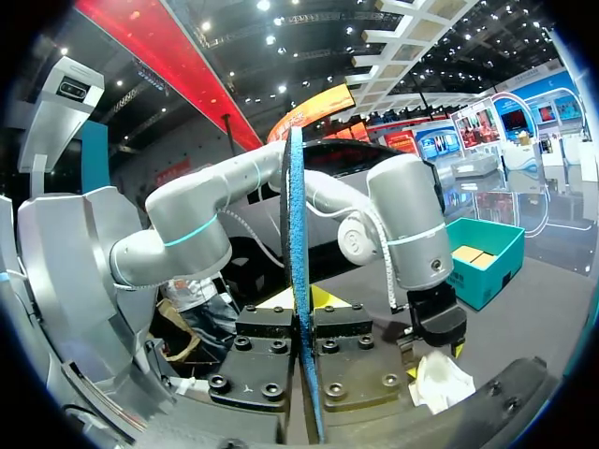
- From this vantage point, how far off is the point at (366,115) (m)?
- Roughly 7.188 m.
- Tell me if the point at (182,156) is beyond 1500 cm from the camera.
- no
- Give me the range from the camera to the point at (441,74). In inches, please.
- It's about 214.7 in away.
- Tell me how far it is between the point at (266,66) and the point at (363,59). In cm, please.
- The distance is about 329.2 cm.
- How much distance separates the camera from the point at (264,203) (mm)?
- The camera is 2549 mm from the point at (264,203).
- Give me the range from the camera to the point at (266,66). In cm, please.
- Maybe 470.2 cm.
